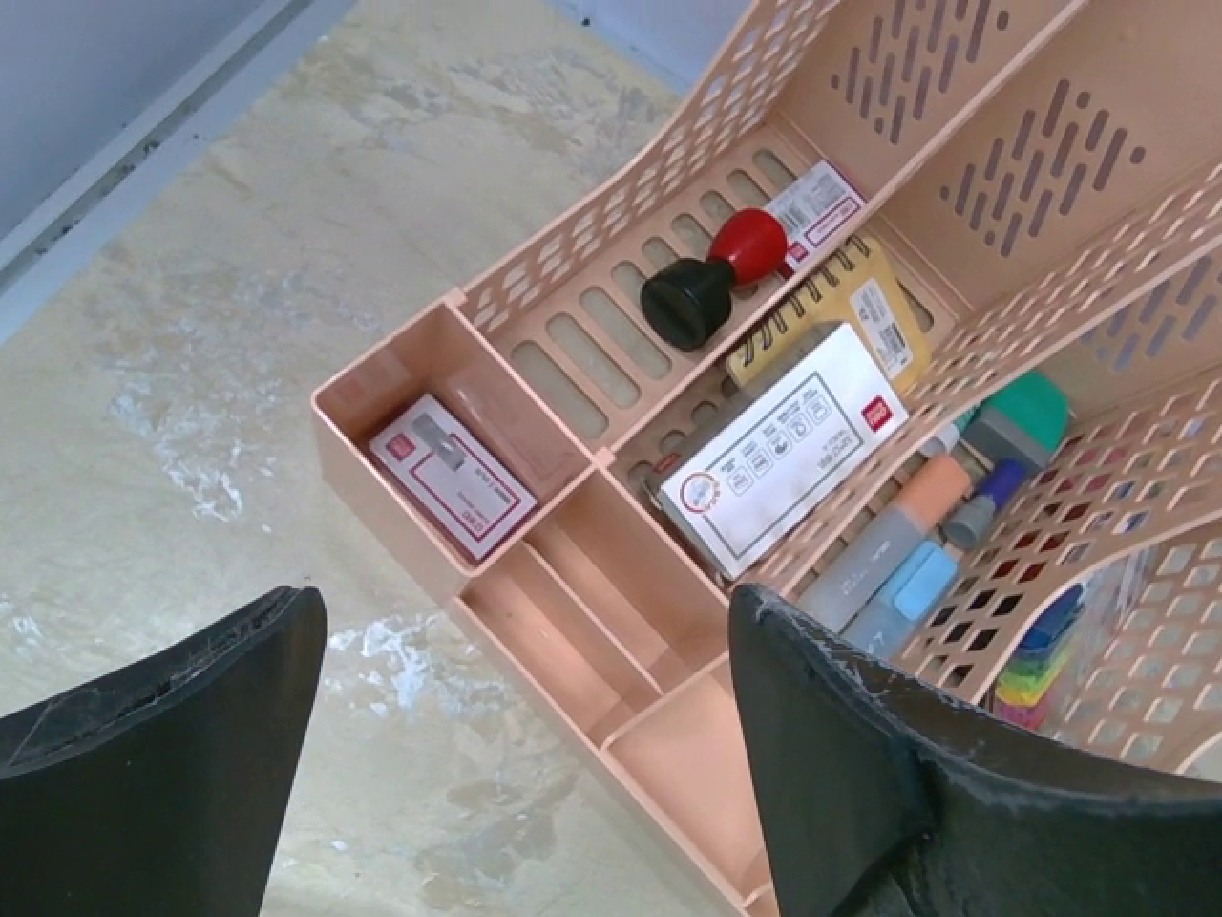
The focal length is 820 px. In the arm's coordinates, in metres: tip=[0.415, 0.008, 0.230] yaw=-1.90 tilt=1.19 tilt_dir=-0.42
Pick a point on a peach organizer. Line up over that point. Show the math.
Peach organizer: at (1096, 151)
Spot straight below the gripper: (428, 694)
Offset right in the image: about 0.260 m
Offset up in the image: about 0.219 m
Image right, in the arm's axes = (cos(yaw), sin(yaw)) = (cos(-1.90), sin(-1.90)) = (-0.323, -0.946)
Image up, in the arm's axes = (-sin(yaw), cos(yaw)) = (0.946, -0.323)
Move = offset right * image right + offset up * image up = 0.260 * (-0.323, -0.946) + 0.219 * (0.946, -0.323) = (0.123, -0.317) m
Target = tip + move = (0.415, 0.008) + (0.123, -0.317) = (0.538, -0.309) m
Distance to move = sqrt(0.123^2 + (-0.317)^2) = 0.340 m
Already lined up (within 0.02 m)? 0.340 >= 0.02, so no
